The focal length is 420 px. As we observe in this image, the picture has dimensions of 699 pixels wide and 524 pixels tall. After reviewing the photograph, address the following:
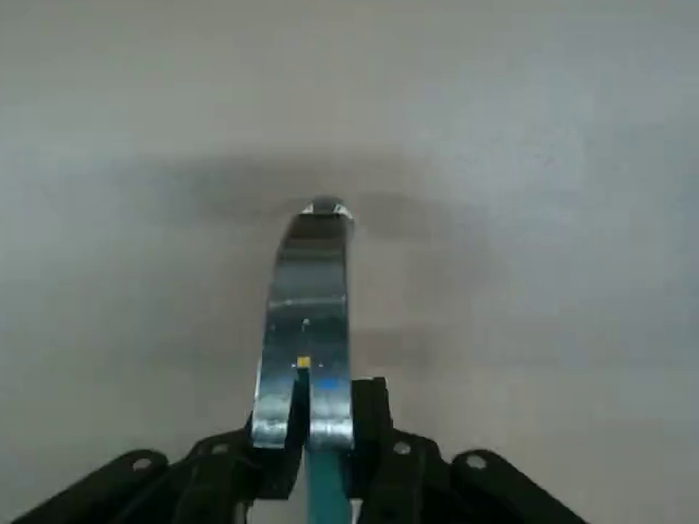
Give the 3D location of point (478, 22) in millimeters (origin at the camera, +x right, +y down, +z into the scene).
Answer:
(56, -108, 185)

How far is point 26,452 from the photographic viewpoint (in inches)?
9.77

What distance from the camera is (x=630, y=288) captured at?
20.7cm

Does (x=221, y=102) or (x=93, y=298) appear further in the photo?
(x=93, y=298)

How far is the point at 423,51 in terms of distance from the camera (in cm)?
18.9

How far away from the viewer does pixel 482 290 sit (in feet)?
0.693

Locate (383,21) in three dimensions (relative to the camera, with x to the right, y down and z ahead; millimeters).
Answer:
(14, -109, 187)

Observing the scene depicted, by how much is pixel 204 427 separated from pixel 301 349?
0.161 m

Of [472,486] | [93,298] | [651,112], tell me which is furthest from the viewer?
[93,298]

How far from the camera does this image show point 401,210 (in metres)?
0.205

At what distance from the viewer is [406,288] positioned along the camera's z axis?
0.699 ft

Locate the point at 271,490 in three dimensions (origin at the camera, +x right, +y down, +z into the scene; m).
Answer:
(-0.021, 0.057, 0.107)

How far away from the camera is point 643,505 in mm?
233

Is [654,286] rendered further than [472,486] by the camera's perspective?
Yes

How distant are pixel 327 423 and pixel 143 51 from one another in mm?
189

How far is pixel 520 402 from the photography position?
22.4cm

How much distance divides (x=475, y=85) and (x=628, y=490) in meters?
0.231

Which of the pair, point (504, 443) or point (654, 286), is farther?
point (504, 443)

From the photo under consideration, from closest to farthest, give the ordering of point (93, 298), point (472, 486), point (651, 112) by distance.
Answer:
point (472, 486)
point (651, 112)
point (93, 298)

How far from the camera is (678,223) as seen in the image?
0.199 meters

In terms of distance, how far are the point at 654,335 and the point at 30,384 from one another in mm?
339

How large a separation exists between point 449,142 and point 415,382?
4.86 inches

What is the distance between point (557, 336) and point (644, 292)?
47 millimetres
